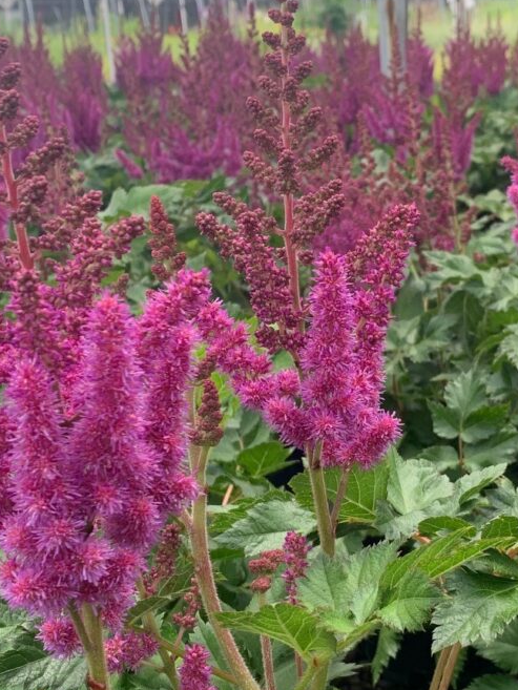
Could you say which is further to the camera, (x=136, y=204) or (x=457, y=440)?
(x=136, y=204)

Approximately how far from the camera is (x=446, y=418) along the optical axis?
220cm

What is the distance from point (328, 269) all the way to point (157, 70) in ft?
20.7

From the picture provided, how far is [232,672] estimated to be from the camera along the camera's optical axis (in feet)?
4.63

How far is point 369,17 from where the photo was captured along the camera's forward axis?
1353cm

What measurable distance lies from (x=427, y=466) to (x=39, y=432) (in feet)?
2.55

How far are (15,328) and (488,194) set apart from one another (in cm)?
405

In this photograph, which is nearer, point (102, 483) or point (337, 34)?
point (102, 483)

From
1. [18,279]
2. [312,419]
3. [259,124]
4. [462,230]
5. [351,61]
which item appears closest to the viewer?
[18,279]

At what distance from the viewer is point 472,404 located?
7.18ft

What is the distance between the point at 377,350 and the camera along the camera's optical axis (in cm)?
143

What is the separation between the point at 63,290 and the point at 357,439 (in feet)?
1.43

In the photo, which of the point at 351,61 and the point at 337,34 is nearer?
the point at 351,61

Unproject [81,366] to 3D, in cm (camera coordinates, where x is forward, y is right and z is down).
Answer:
(103, -16, 2)

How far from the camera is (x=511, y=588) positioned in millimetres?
1316

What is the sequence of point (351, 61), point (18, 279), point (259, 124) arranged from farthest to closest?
point (351, 61) → point (259, 124) → point (18, 279)

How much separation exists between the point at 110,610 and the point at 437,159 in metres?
2.51

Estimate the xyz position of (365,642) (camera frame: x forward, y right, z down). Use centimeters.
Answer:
(257, 24, 68)

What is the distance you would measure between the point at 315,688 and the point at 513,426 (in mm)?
1150

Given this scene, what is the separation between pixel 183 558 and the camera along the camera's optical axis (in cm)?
134

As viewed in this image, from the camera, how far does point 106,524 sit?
1059mm

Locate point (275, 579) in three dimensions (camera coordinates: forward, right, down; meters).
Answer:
(1.59, 0.02, 0.33)

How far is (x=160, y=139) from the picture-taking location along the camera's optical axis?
4.99 meters
